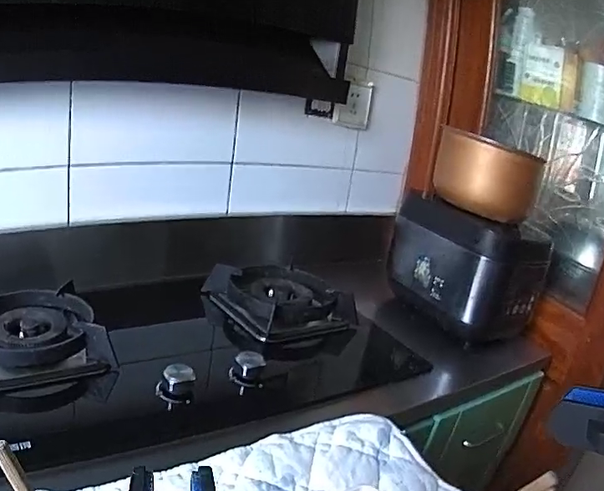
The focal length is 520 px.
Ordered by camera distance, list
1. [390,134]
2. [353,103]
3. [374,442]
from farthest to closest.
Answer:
1. [390,134]
2. [353,103]
3. [374,442]

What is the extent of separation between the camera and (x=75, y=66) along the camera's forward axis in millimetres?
727

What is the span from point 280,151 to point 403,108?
1.267 ft

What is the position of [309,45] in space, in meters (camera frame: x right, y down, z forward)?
(0.034, -0.410, 1.007)

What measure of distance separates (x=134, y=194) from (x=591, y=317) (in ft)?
3.158

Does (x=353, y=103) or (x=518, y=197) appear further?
(x=353, y=103)

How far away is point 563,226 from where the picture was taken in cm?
110.2

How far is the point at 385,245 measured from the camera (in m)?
1.338

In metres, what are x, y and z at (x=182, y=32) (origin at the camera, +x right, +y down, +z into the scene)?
(-0.181, -0.372, 0.819)

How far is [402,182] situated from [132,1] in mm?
839

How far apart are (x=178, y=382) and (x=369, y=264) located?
74.6 centimetres

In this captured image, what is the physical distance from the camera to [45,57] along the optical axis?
693 millimetres

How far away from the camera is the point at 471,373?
85.7 cm

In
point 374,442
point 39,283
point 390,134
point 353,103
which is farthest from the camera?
point 390,134

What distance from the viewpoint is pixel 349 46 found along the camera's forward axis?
3.316 feet

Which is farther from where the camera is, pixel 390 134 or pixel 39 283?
pixel 390 134

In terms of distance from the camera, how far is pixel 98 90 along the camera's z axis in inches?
32.47

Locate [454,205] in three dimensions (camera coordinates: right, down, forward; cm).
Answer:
(29.9, -8.6, 98.2)

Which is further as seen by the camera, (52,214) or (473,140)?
(473,140)

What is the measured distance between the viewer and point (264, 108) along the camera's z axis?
3.403 ft

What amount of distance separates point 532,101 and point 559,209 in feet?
0.826

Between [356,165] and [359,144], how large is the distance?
0.052 metres

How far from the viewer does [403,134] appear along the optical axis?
1303 mm
